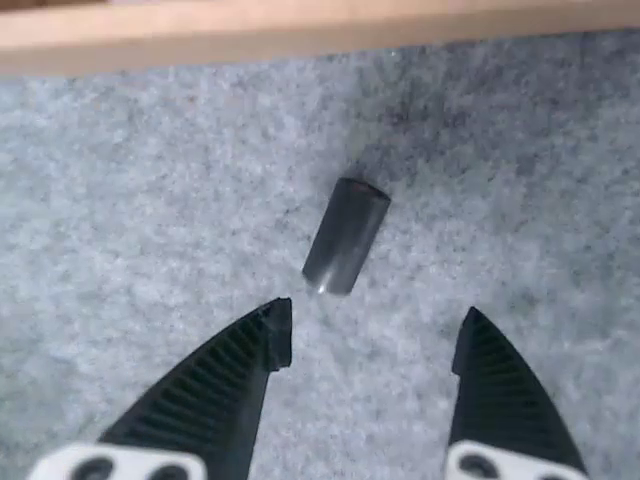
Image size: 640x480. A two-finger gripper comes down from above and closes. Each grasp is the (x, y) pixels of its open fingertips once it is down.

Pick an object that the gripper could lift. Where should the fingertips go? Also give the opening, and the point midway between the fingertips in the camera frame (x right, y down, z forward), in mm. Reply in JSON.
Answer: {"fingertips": [[287, 210], [401, 251]], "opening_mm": 41, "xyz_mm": [5, -3, 152]}

